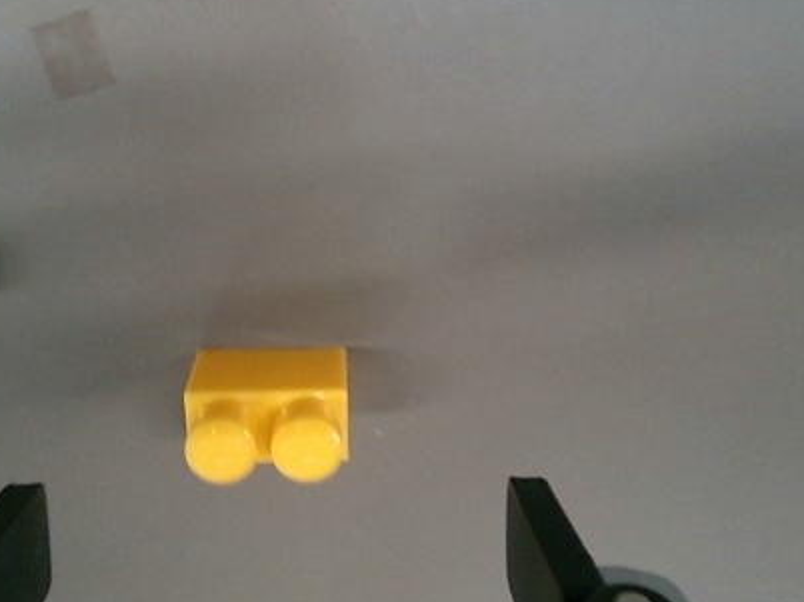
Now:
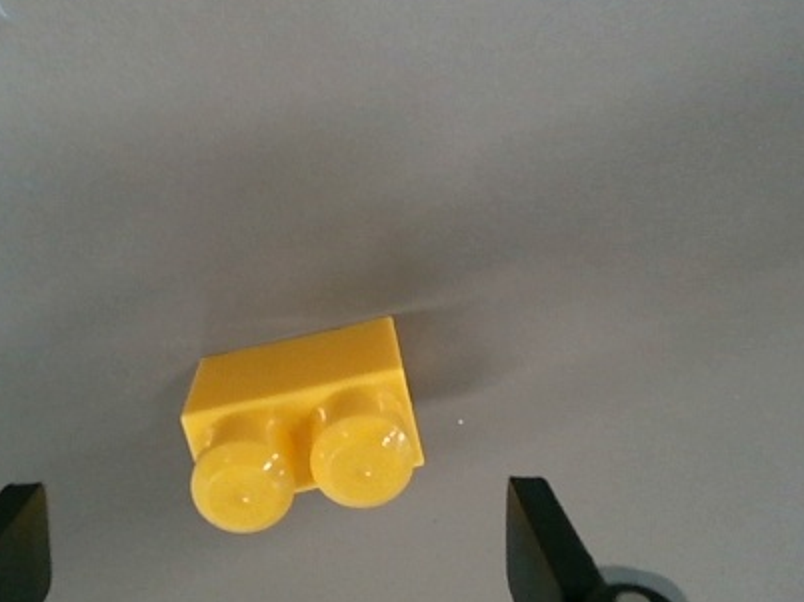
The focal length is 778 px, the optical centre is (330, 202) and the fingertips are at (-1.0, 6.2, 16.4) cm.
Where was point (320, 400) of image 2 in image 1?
[283, 401]
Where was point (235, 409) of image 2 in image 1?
[222, 395]
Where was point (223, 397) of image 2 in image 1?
[214, 384]
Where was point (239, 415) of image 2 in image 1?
[225, 400]
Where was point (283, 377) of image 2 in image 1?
[259, 377]
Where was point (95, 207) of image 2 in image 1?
[144, 222]
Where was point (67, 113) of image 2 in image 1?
[139, 152]
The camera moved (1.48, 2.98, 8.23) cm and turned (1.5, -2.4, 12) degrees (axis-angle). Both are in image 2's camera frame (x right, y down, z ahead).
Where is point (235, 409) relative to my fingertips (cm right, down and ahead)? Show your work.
Match in image 1: (222, 395)
Lens distortion: small
Corrected for the turn = (222, 395) rotated by (-1.5, 2.4, -12) degrees = (299, 431)
Parallax in x = 299 - 235 = 64 px
Pixels from centre = 299 - 330 = -31 px
Depth = (focal length · move right - pixels from centre · move ahead) / parallax = (778 · 1.48 - (-31) · 8.23) / 64 = (1151.44 - (-255.13)) / 64 = 1406.57 / 64 = 22.0 cm
Right of the camera = (x - centre x) · depth / focal length = (235 - 330) · 22.0 / 778 = -2.7 cm
Down from the camera = (y - centre y) · depth / focal length = (409 - 202) · 22.0 / 778 = 5.9 cm
Offset = (right, down, depth) - fingertips = (-2.7, 5.9, 22.0) - (-1.0, 6.2, 16.4) = (-1.7, -0.3, 5.6) cm
Is that point where the fingertips would close? no
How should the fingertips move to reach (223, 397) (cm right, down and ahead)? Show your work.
Match in image 1: (214, 384)
Lens distortion: small
Corrected for the turn = (214, 384) rotated by (-1.5, 2.4, -12) degrees = (289, 421)
Parallax in x = 289 - 223 = 66 px
Pixels from centre = 289 - 330 = -41 px
Depth = (focal length · move right - pixels from centre · move ahead) / parallax = (778 · 1.48 - (-41) · 8.23) / 66 = (1151.44 - (-337.43)) / 66 = 1488.87 / 66 = 22.6 cm
Right of the camera = (x - centre x) · depth / focal length = (223 - 330) · 22.6 / 778 = -3.1 cm
Down from the camera = (y - centre y) · depth / focal length = (397 - 202) · 22.6 / 778 = 5.7 cm
Offset = (right, down, depth) - fingertips = (-3.1, 5.7, 22.6) - (-1.0, 6.2, 16.4) = (-2.1, -0.5, 6.2) cm
Is that point where the fingertips would close? no
